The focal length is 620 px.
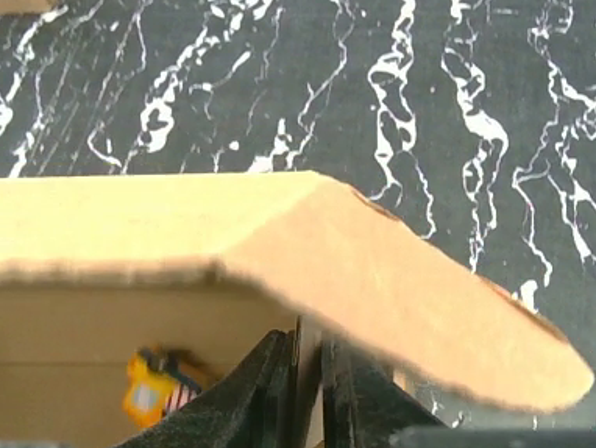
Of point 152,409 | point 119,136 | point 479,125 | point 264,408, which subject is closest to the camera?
point 264,408

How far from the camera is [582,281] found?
0.309 meters

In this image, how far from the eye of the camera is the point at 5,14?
527 millimetres

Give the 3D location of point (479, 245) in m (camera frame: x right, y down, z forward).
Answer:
(0.100, 0.012, 0.332)

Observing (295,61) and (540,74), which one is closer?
(540,74)

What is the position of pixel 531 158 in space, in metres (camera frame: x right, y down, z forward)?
(0.135, -0.038, 0.351)

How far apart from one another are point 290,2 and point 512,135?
0.641 ft

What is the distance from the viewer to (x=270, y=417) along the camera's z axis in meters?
0.105

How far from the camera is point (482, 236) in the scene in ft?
1.098

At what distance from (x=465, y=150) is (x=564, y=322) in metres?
0.118

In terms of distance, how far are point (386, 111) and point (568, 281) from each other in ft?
0.508

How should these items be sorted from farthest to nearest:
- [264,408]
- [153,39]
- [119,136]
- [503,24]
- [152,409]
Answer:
[153,39] > [119,136] > [503,24] > [152,409] > [264,408]

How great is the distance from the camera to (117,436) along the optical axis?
29.9 cm

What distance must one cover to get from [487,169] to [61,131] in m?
0.293

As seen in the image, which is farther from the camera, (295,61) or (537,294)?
(295,61)

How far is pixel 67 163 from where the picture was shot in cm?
43.2

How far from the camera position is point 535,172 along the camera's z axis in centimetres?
34.6

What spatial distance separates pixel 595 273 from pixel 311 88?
8.41 inches

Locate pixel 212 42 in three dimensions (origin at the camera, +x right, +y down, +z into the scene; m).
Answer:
(-0.060, -0.129, 0.456)

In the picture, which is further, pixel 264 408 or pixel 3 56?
pixel 3 56

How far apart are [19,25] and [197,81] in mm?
180

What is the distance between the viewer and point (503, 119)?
0.368 metres

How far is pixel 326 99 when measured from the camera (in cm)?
40.7
